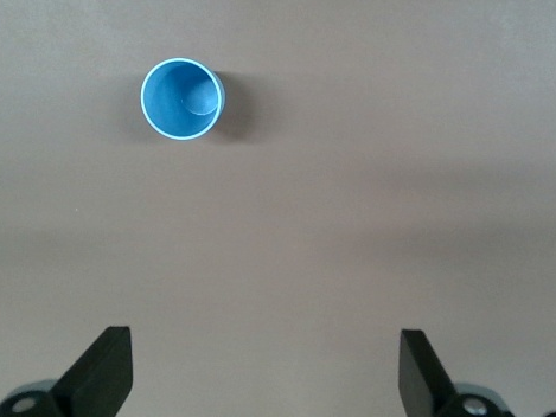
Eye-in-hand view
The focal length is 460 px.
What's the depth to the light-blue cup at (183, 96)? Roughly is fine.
55 cm
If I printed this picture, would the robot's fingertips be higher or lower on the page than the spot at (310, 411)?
higher
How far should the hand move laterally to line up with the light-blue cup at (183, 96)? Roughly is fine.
left 13 cm
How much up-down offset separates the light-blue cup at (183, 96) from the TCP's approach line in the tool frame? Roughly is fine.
up 11 cm
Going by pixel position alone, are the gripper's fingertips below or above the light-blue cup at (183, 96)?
below
